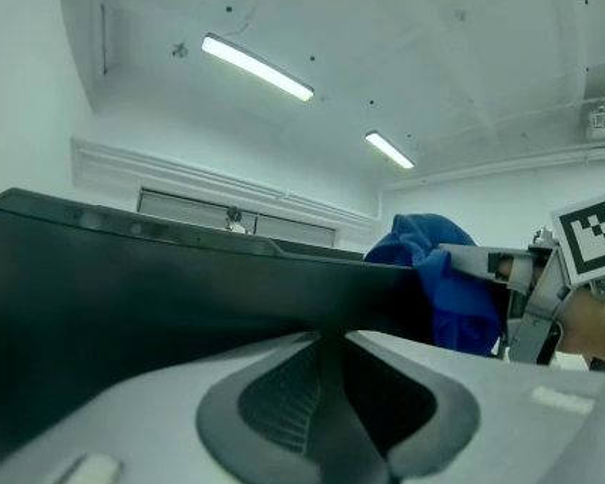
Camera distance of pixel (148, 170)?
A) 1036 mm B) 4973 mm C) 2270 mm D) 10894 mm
C)
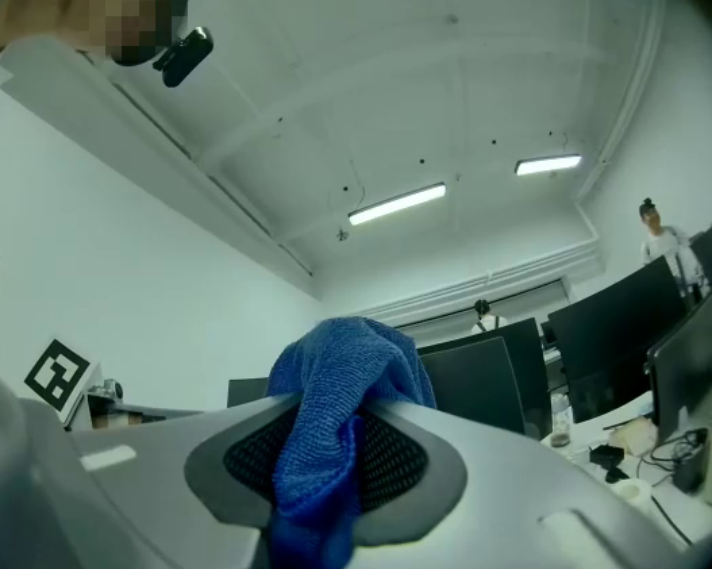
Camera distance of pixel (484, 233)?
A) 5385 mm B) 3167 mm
B)
